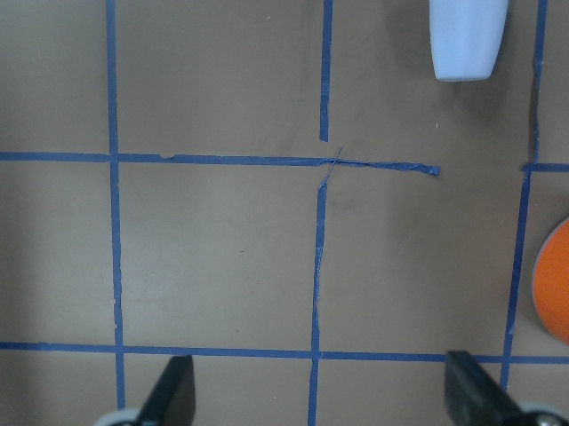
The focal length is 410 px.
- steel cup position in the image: not in the image
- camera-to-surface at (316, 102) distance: 18.4 inches
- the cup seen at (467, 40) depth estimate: 15.9 inches
